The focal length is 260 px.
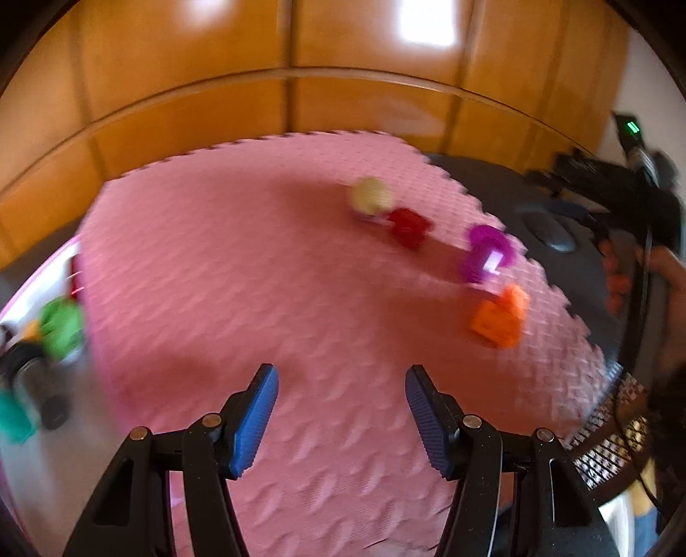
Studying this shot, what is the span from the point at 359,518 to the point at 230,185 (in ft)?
1.185

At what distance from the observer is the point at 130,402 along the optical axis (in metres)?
0.130

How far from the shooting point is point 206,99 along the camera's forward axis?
30.6 centimetres

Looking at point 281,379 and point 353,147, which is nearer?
point 281,379

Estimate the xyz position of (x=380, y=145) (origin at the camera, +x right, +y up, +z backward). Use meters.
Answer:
(0.070, 0.282, -0.420)

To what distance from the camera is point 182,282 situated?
19.9cm

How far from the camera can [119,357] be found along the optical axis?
0.148 metres

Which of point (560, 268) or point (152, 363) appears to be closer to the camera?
point (152, 363)

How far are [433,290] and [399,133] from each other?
452 mm

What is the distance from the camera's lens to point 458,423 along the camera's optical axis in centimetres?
7.3

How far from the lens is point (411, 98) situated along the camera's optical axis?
425 mm

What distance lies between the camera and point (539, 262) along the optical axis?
0.317 metres

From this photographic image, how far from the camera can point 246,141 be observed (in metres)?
0.391

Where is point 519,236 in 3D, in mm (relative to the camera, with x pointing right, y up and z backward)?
(288, 101, -349)

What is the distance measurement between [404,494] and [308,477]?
5.8cm

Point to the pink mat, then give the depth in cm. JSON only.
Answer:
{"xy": [240, 266], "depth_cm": 21.6}

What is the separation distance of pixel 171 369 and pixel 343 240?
0.185m

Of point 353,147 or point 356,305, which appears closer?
point 356,305
